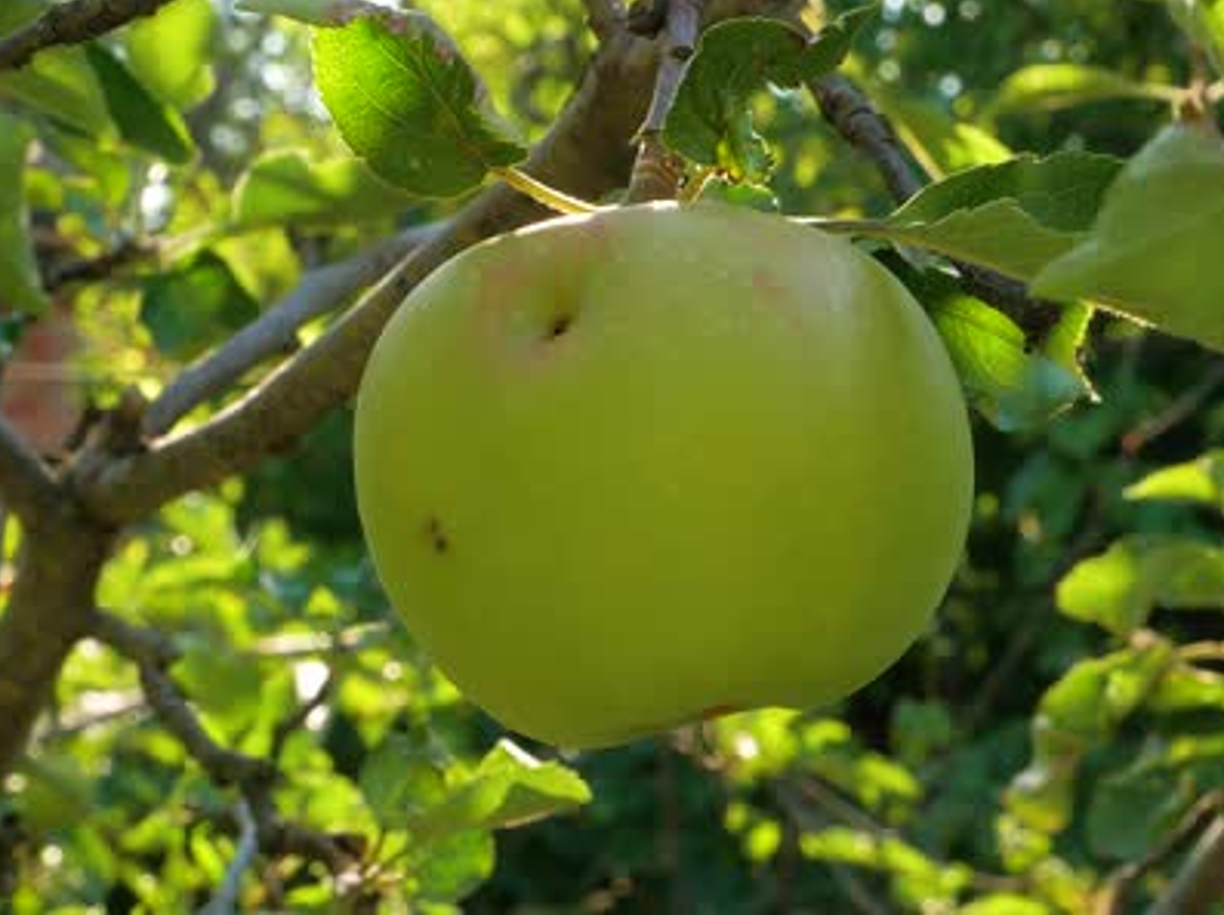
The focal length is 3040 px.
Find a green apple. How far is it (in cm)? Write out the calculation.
Pixel: (658, 469)
Edge pixels: (356, 482), (966, 457)
Span in pixels = sqrt((966 - 356)**2 + (482 - 457)**2) = 611 px
Actual span ~ 7.3 cm
Distance from the camera = focal length * actual span / span in pixels = 3040 * 7.3 / 611 = 36.3 cm
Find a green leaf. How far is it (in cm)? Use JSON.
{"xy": [390, 78], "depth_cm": 40.2}
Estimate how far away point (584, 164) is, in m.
0.495
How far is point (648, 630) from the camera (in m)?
0.361
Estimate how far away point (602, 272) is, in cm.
36.7
